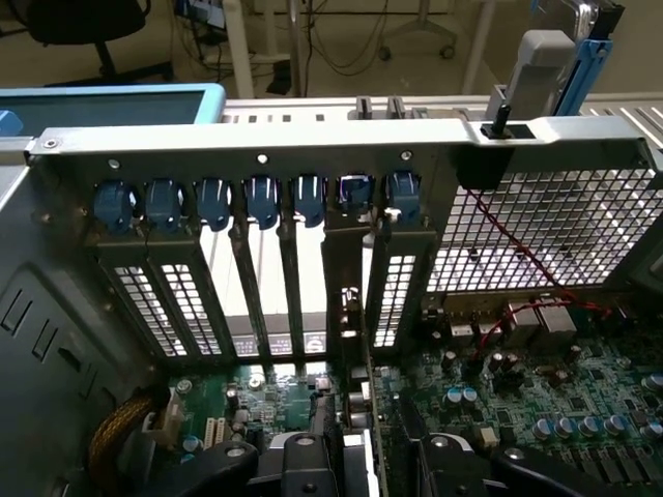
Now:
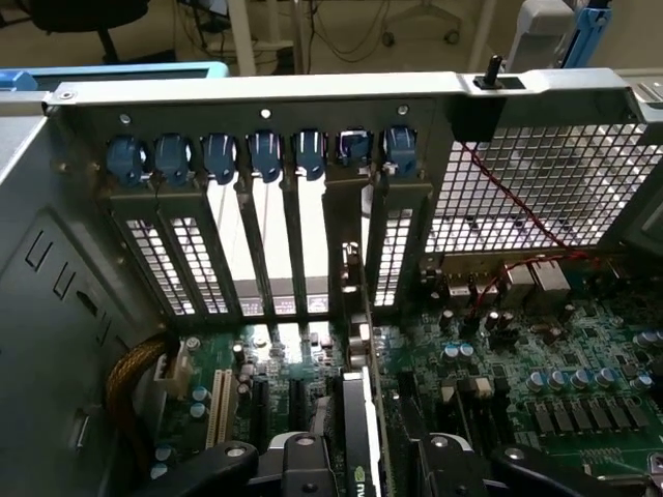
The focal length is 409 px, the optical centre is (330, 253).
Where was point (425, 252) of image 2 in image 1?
[426, 291]
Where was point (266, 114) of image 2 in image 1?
[263, 159]
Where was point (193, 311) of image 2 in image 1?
[185, 352]
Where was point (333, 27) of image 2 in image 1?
[329, 41]
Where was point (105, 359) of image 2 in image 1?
[89, 415]
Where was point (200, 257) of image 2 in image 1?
[192, 301]
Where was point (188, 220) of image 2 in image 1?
[179, 266]
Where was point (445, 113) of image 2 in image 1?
[450, 158]
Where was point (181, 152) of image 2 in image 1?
[173, 198]
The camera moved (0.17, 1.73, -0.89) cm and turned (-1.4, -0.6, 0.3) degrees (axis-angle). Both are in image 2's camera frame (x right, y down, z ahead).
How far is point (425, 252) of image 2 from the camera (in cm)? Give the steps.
In image 1: (426, 291)
Lens distortion: small
With the camera's turn undone = (426, 291) rotated by (1.4, 0.6, -0.3) degrees = (431, 281)
Shift in y = 281 - 252 = 29 px
Pixels from centre = 281 - 253 = 28 px
Depth = (focal length × move down - pixels from centre × move ahead) / shift = (409 × 1.73 - 28 × (-0.89)) / 29 = (707.57 - (-24.92)) / 29 = 732.49 / 29 = 25.3 cm
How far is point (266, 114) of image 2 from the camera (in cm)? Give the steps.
In image 1: (263, 159)
Lens distortion: small
With the camera's turn undone = (263, 159) rotated by (1.4, 0.6, -0.3) degrees = (266, 149)
Shift in y = 149 - 114 = 35 px
Pixels from centre = 149 - 253 = -104 px
Depth = (focal length × move down - pixels from centre × move ahead) / shift = (409 × 1.73 - (-104) × (-0.89)) / 35 = (707.57 - 92.56) / 35 = 615.01 / 35 = 17.6 cm
